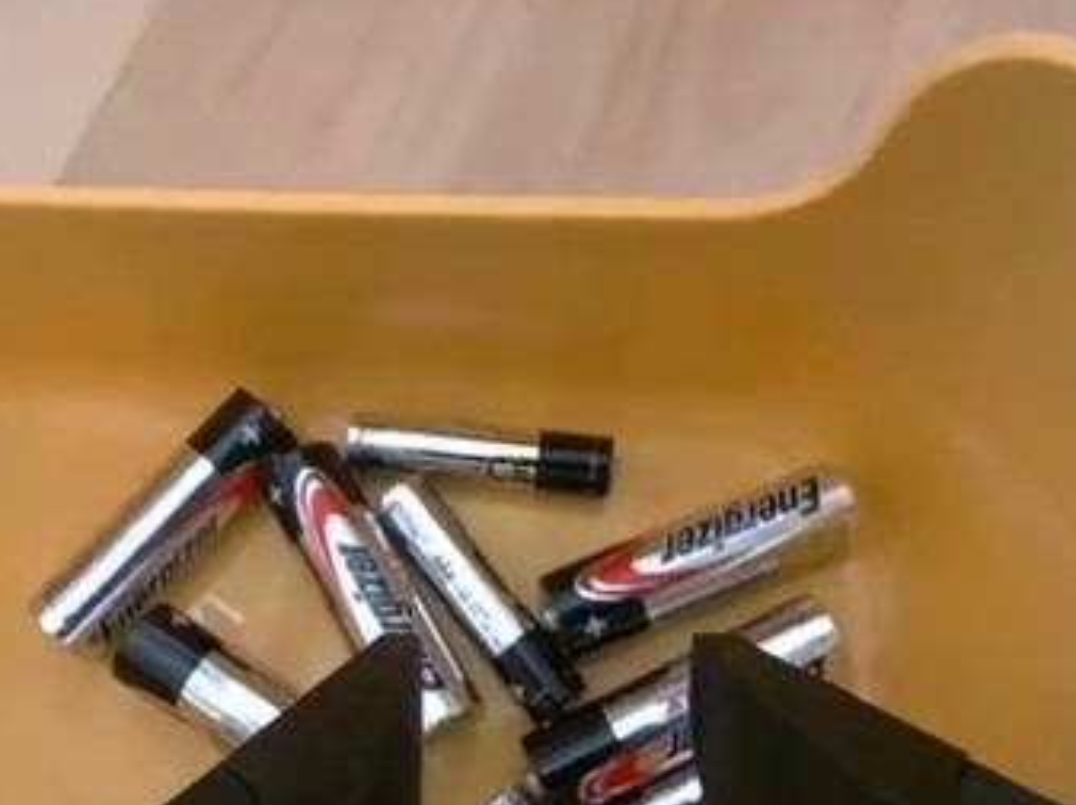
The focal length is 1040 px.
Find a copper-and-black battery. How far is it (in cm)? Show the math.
Location: (205, 487)
Edges: (53, 636), (276, 413)
Size in pixels = √((276 − 53)² + (636 − 413)²) = 315 px
True size ≈ 5.1 cm
Distance from the camera = focal length × true size / size in pixels = 1040 × 5.1 / 315 = 16.8 cm
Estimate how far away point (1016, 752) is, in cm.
14.1
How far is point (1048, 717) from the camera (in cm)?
13.4
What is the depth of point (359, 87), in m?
0.200
